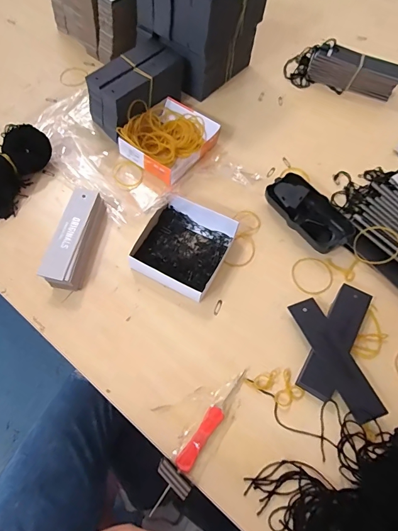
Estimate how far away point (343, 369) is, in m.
0.351
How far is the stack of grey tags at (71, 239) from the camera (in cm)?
42.4
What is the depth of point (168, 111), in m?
0.473
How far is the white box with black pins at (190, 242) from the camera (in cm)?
42.4
